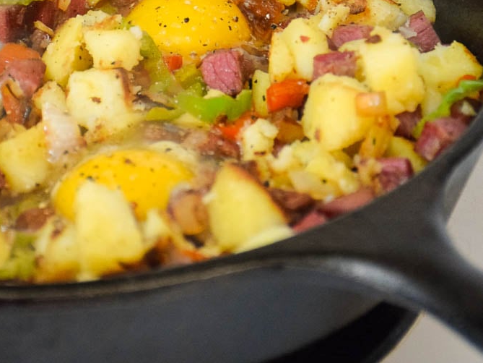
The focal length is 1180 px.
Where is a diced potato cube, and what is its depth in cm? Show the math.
Position in the image: (105, 229)
Edge pixels: (90, 180), (116, 270)
Size in pixels = √((116 − 90)² + (270 − 180)²) = 94 px
Physical size ≈ 2.3 cm
Distance = focal length × physical size ÷ size in pixels = 1180 × 2.3 ÷ 94 = 28.9 cm
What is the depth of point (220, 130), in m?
0.375
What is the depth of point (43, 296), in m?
0.264
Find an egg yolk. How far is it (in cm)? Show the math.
Position in the image: (125, 177)
Edge pixels: (56, 188), (192, 172)
Size in pixels = √((192 − 56)² + (188 − 172)²) = 137 px
Physical size ≈ 3.9 cm
Distance = focal length × physical size ÷ size in pixels = 1180 × 3.9 ÷ 137 = 33.6 cm
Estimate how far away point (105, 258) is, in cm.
29.5
